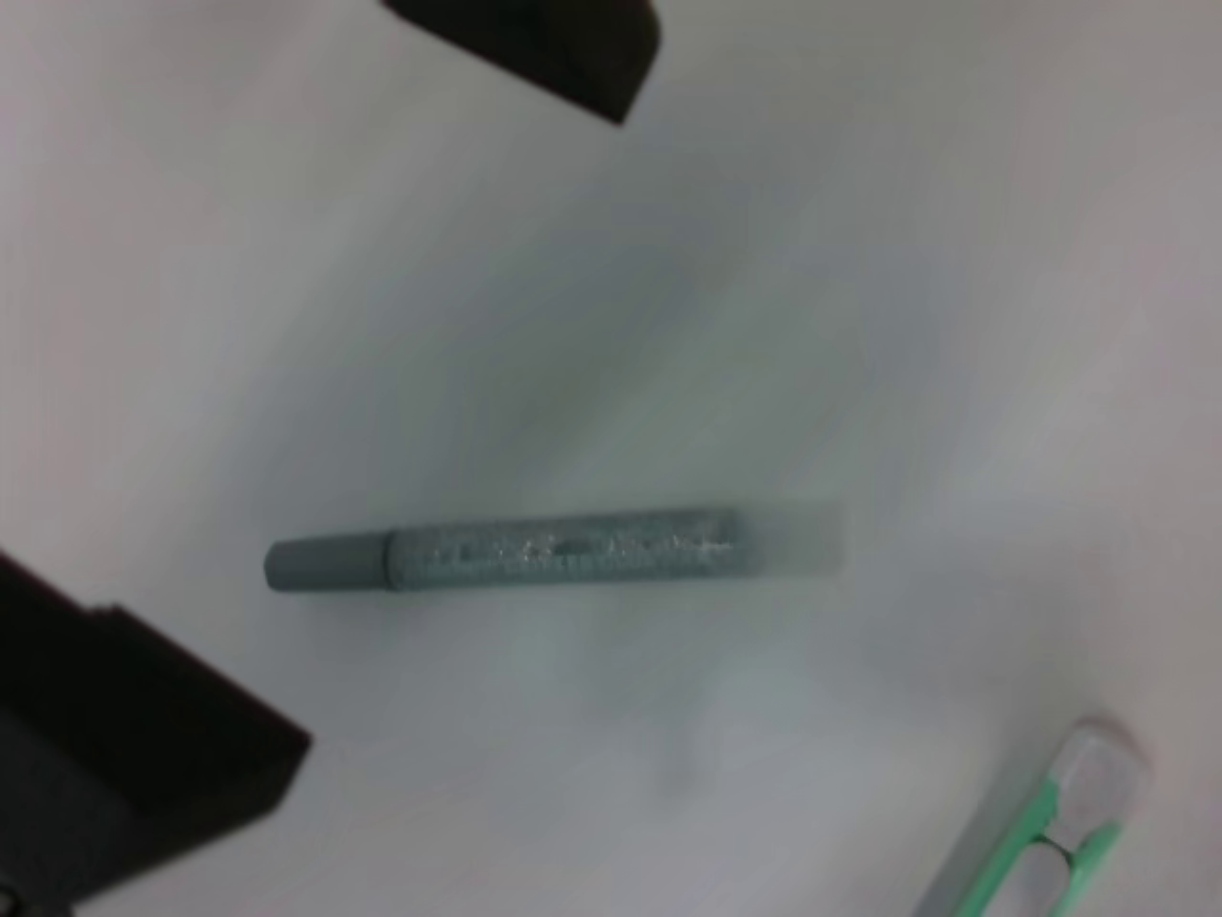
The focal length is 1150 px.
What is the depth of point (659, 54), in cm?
25.1
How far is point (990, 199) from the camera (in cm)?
22.7
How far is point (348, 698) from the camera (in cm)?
26.7
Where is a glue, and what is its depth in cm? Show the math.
Pixel: (512, 554)
Opposite edges: (263, 561), (842, 537)
Apparent size = sqrt((842 - 263)^2 + (561 - 537)^2) = 579 px
Actual size: about 13.1 cm
Depth = focal length * actual size / apparent size = 1150 * 13.1 / 579 = 26.0 cm
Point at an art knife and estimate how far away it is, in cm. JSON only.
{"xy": [1041, 841], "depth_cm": 20.7}
